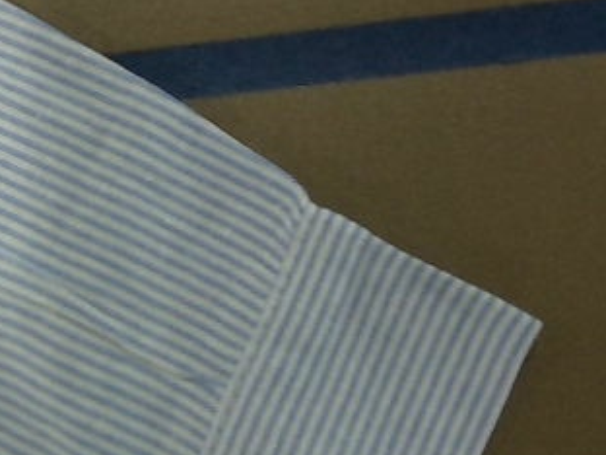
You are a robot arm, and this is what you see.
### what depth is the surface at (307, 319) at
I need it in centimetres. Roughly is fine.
16

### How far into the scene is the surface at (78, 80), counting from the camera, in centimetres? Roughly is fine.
16

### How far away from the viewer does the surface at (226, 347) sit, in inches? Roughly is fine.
6

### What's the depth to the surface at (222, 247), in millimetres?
158

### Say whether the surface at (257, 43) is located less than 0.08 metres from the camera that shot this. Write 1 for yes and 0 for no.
0

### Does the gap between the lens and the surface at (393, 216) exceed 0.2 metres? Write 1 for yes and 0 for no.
0

